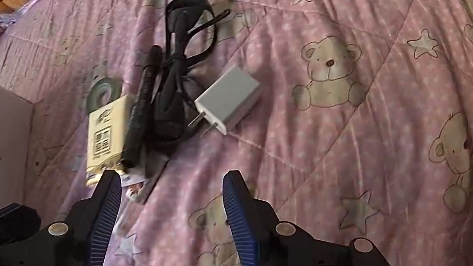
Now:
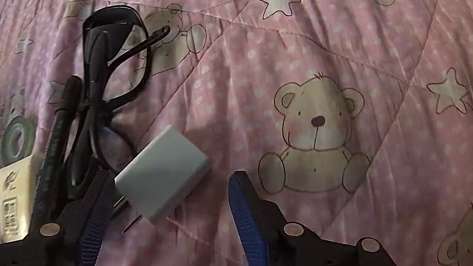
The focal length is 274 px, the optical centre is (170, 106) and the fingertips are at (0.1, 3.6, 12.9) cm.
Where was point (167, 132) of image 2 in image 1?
[232, 69]
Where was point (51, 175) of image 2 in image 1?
[144, 105]
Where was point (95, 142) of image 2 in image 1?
[180, 82]
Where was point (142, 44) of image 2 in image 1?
[211, 21]
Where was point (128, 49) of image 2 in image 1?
[200, 24]
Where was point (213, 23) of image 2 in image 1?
[260, 8]
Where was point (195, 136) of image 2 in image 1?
[250, 77]
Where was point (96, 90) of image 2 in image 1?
[180, 49]
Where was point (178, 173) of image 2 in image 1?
[240, 94]
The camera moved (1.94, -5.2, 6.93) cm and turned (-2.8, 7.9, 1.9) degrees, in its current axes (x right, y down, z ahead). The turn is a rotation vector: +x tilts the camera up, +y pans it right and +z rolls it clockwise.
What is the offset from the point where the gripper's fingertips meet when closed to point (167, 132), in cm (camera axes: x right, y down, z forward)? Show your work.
In image 1: (232, 69)
Lens distortion: small
With the camera's turn undone = (232, 69) rotated by (2.8, -7.9, -1.9) degrees = (192, 55)
Disparity in y = 55 - 132 = -77 px
Pixels from centre = 55 - 106 = -51 px
Depth = (focal length * move down - pixels from centre * move ahead) / disparity = (274 * (-5.2) - (-51) * 6.93) / (-77) = (-1424.8 - (-353.43)) / (-77) = -1071.37 / (-77) = 13.9 cm
Right of the camera = (x - centre x) * depth / focal length = (167 - 170) * 13.9 / 274 = -0.2 cm
Down from the camera = (y - centre y) * depth / focal length = (132 - 106) * 13.9 / 274 = 1.3 cm
Offset = (right, down, depth) - fingertips = (-0.2, 1.3, 13.9) - (0.1, 3.6, 12.9) = (-0.3, -2.3, 1.0) cm
Would the fingertips close on that exact spot? no
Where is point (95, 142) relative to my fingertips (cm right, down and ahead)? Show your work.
In image 1: (180, 82)
Lens distortion: small
With the camera's turn undone = (180, 82) rotated by (2.8, -7.9, -1.9) degrees = (141, 69)
Disparity in y = 69 - 142 = -73 px
Pixels from centre = 69 - 106 = -37 px
Depth = (focal length * move down - pixels from centre * move ahead) / disparity = (274 * (-5.2) - (-37) * 6.93) / (-73) = (-1424.8 - (-256.41)) / (-73) = -1168.39 / (-73) = 16.0 cm
Right of the camera: about -4.5 cm
Down from the camera: about 2.2 cm
Offset = (right, down, depth) - fingertips = (-4.5, 2.2, 16.0) - (0.1, 3.6, 12.9) = (-4.6, -1.4, 3.1) cm
Would the fingertips close on that exact spot? no
